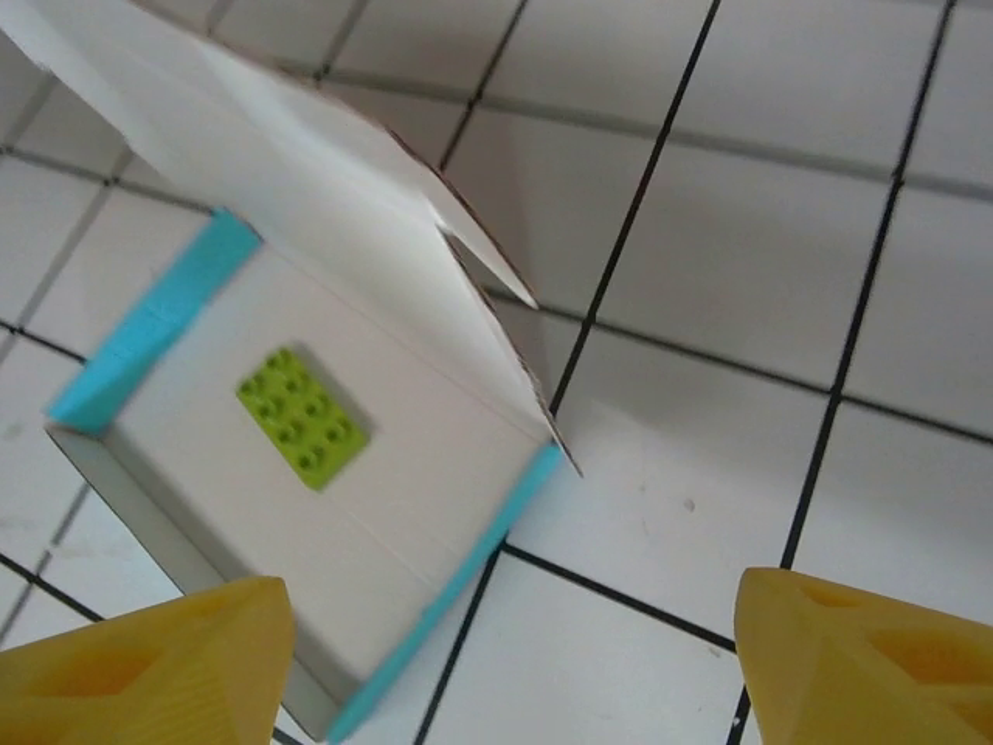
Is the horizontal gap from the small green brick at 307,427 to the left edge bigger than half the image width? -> No.
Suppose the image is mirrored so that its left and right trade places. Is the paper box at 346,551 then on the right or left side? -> Right.
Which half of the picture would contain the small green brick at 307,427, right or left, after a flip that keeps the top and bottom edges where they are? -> Right.
